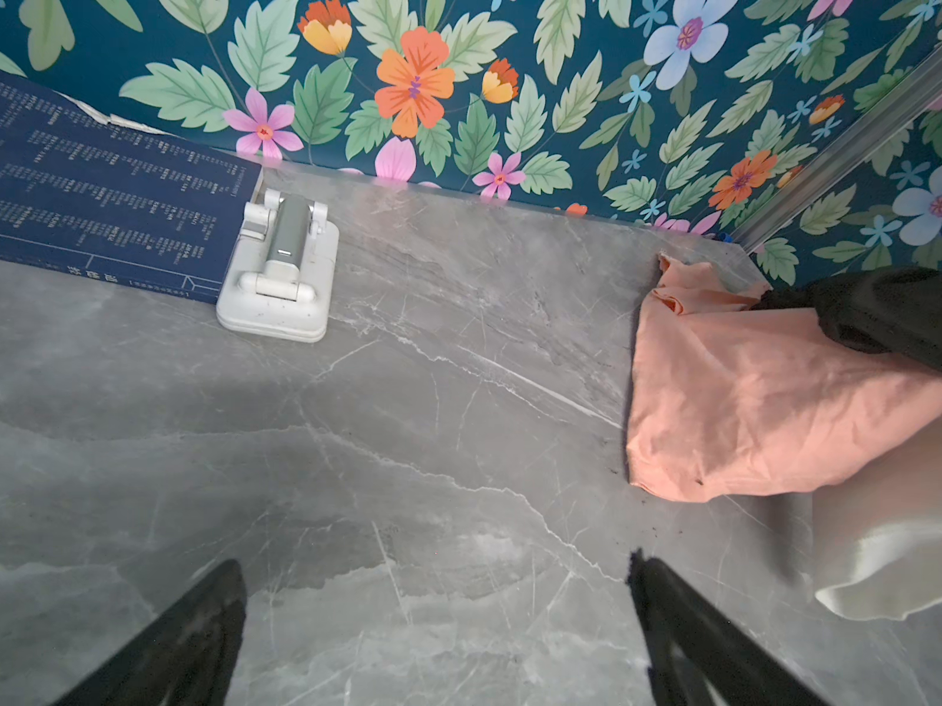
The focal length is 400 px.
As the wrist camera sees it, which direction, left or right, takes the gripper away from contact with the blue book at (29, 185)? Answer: right
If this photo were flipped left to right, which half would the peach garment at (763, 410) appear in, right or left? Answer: left
